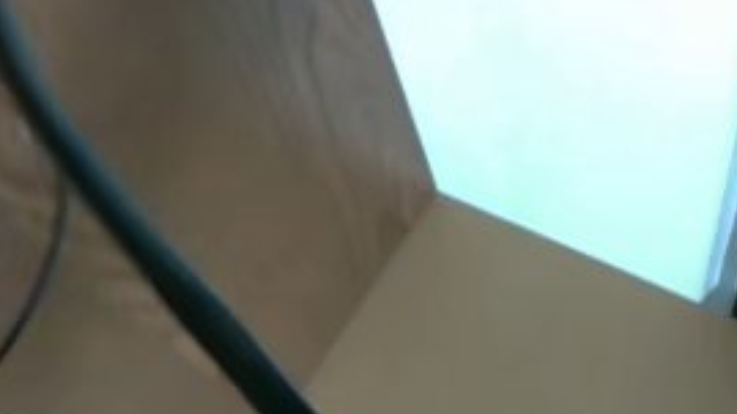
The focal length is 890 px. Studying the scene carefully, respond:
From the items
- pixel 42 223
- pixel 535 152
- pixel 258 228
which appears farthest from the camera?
pixel 535 152

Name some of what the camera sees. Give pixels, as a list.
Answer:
- black cable [187,302]

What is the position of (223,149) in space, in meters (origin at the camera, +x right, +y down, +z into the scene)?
(-0.113, -0.044, 0.750)

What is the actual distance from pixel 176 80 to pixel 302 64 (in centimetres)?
14.6

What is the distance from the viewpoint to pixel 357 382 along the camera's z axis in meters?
1.02

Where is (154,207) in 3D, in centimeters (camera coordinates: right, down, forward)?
(-15.8, 0.2, 70.8)

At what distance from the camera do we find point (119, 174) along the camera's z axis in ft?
2.18

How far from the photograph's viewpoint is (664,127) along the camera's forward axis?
73.1 centimetres

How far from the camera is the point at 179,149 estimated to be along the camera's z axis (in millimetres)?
707

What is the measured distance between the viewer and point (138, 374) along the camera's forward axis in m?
0.77

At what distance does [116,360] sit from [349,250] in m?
0.32

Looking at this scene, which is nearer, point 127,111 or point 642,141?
point 127,111

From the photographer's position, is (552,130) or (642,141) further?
(552,130)

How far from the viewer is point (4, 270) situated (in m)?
0.61

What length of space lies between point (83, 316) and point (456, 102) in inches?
16.25

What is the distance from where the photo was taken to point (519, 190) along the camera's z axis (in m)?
0.99

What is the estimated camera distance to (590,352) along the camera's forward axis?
37.87 inches

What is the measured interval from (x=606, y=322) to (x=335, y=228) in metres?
0.32
